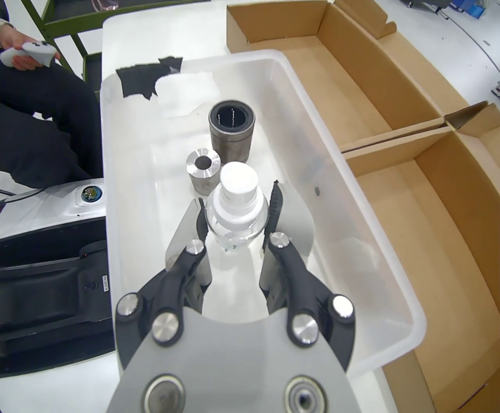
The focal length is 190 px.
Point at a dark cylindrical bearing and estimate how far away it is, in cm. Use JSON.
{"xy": [231, 119], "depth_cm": 21.9}
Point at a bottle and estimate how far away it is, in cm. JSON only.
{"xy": [236, 211], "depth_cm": 9.8}
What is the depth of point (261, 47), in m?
0.36
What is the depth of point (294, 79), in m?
0.19
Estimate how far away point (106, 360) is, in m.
0.34
